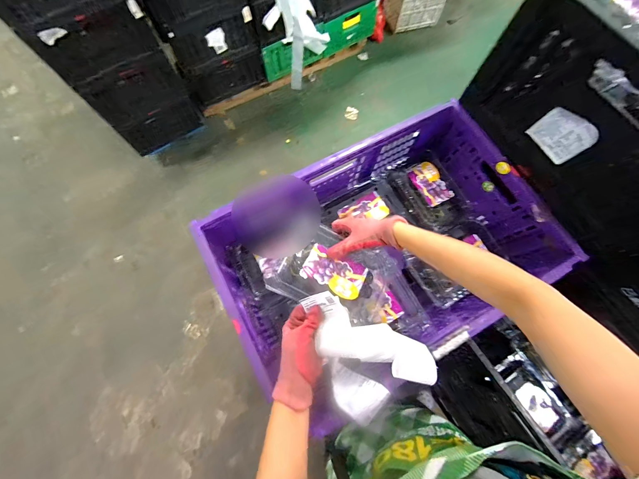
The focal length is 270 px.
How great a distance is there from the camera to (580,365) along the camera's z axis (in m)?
0.268

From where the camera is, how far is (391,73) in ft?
6.561

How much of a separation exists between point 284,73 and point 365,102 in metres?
0.654

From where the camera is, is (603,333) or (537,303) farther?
(537,303)

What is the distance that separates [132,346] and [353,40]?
239.0cm

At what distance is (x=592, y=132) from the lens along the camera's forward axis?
0.413 metres

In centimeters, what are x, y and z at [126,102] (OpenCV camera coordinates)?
(-88.8, -63.1, 123.7)

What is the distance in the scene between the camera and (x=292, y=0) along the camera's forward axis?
1280 millimetres

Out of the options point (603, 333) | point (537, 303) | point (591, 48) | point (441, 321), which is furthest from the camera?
point (441, 321)

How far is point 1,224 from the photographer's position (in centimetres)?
141.8

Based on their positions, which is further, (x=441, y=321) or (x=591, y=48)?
(x=441, y=321)

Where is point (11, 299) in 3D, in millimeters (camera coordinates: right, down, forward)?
(-1603, 313, 1399)

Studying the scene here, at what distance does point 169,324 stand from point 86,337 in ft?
1.367

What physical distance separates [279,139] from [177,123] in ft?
2.244

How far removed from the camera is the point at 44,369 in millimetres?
1456

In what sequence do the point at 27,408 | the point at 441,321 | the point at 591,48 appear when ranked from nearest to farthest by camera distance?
the point at 591,48 < the point at 441,321 < the point at 27,408

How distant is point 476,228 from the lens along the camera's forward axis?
636mm

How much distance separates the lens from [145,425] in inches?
52.30

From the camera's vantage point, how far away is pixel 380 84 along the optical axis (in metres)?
2.022

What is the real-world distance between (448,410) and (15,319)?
86.68 inches

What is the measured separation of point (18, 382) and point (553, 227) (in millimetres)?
2340

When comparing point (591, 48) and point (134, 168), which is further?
point (134, 168)

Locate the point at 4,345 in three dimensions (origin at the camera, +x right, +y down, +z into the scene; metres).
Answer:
(-1.637, 0.553, 1.400)
